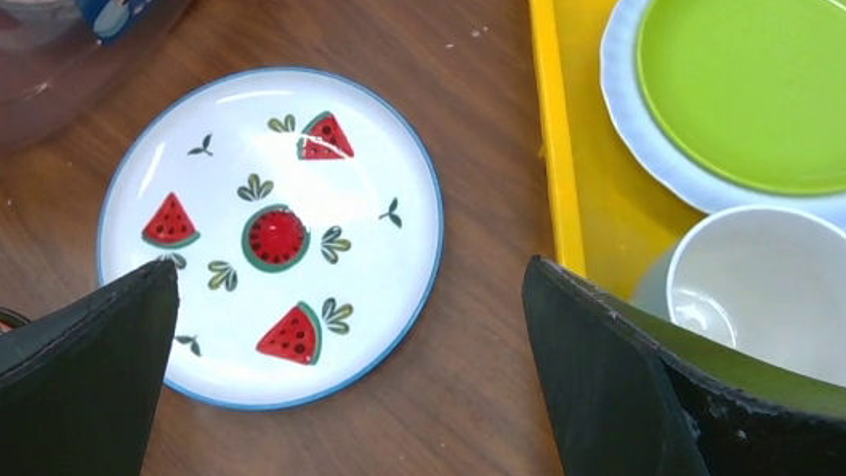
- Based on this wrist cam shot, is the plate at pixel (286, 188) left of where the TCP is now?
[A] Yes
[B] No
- [A]
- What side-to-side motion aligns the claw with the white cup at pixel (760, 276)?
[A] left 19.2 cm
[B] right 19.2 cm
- [B]
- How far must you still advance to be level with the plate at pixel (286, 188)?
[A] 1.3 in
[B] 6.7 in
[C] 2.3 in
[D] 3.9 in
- [B]
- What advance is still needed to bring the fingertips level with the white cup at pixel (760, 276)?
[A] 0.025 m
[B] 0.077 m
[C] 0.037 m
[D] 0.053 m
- [B]
